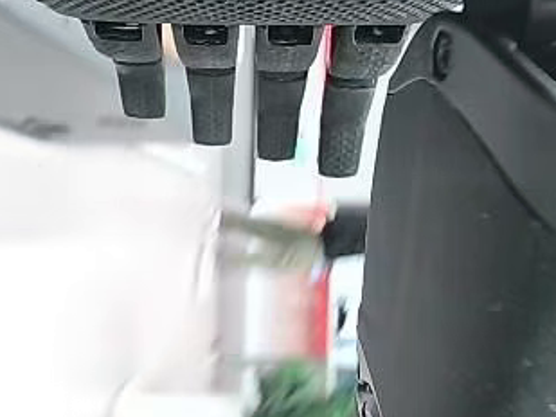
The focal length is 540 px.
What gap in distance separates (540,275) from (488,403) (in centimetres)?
2.1

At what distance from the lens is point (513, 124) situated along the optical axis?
0.061 metres

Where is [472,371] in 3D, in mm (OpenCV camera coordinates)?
(25, 21, 74)

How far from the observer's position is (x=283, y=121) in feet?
0.524

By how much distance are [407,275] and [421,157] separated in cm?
1.9

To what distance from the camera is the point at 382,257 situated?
0.095 metres

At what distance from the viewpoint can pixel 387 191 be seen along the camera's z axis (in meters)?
0.090

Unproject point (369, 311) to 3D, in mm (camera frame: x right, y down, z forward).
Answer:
(17, 19, 103)

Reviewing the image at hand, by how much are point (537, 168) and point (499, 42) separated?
0.015m

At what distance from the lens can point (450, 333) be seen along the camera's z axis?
0.251ft

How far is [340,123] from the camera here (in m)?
0.155

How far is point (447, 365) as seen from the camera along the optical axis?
0.078 metres

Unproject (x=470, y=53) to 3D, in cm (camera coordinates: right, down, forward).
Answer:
(2.3, -1.9, 6.6)

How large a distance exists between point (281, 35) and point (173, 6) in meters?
0.046

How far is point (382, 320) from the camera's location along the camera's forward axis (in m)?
0.095

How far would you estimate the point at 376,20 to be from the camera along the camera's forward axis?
8.5 cm
